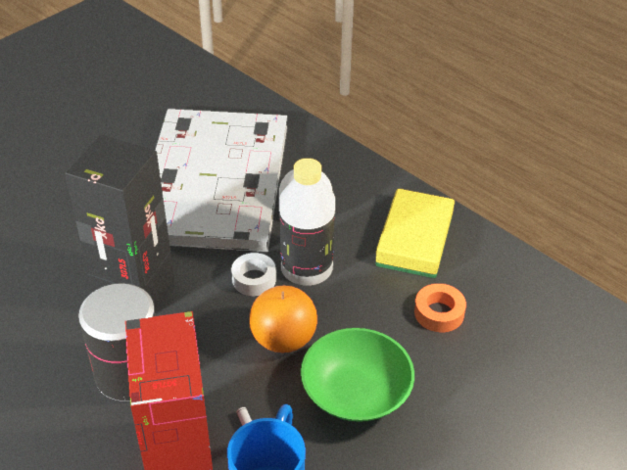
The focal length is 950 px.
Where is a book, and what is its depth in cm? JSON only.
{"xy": [220, 177], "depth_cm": 122.8}
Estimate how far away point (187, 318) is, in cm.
86.7
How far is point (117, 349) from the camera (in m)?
0.939
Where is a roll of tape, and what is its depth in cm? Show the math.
Pixel: (437, 318)
Edge pixels: (414, 307), (464, 307)
Size in pixels = 464 - 414 = 50 px
Actual size ≈ 5.6 cm
Depth = focal length · actual size / size in pixels = 950 · 5.6 / 50 = 106.4 cm
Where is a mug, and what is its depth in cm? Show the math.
Pixel: (267, 445)
Edge pixels: (232, 437), (301, 437)
Size in pixels = 301 - 232 = 69 px
Actual size ≈ 6.3 cm
Depth = focal length · actual size / size in pixels = 950 · 6.3 / 69 = 86.7 cm
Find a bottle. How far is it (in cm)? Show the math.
Pixel: (307, 225)
Edge pixels: (280, 222), (333, 222)
Size in pixels = 333 - 280 = 53 px
Actual size ≈ 5.9 cm
Depth = focal length · actual size / size in pixels = 950 · 5.9 / 53 = 105.8 cm
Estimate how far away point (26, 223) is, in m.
1.192
